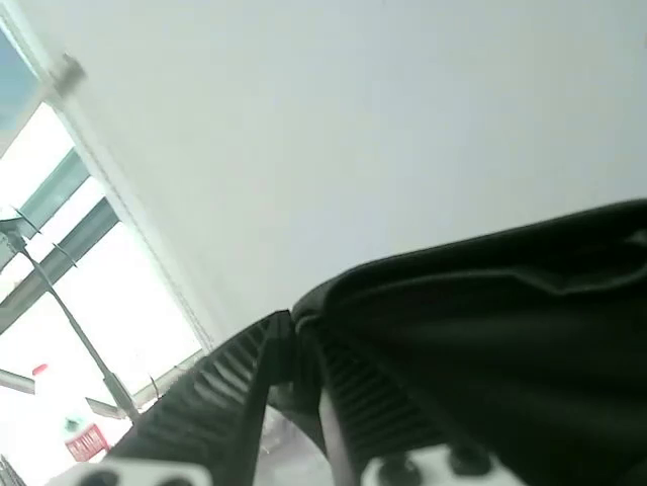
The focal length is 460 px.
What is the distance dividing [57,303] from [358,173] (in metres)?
0.66

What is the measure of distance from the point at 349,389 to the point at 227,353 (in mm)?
32

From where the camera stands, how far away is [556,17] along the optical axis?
39.7cm

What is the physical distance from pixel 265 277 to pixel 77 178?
0.43 meters

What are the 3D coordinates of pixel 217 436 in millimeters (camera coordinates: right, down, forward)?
(-19, 35, 83)

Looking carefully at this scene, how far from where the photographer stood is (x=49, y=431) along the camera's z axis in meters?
0.72

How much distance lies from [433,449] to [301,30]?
0.47 metres

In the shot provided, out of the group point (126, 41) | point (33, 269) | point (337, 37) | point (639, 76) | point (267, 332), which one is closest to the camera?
point (267, 332)

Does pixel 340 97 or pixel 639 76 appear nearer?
pixel 639 76

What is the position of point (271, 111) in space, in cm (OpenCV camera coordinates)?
(-5.5, -14.6, 50.5)

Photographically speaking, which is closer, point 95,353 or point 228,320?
point 228,320

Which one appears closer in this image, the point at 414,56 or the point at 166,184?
the point at 414,56

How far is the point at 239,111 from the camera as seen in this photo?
1.698 feet

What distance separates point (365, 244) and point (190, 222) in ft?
0.74

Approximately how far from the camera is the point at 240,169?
0.54m

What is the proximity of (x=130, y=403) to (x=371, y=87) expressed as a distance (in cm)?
65.6

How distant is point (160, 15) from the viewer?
1.724ft

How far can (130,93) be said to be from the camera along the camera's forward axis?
0.56m

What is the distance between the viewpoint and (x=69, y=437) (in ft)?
2.38

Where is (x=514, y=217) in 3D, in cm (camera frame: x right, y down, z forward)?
(19.1, -2.6, 45.3)

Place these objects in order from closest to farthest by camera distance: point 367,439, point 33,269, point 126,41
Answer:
point 367,439
point 126,41
point 33,269

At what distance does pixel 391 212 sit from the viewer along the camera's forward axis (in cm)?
49.2

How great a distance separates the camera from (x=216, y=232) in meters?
0.56
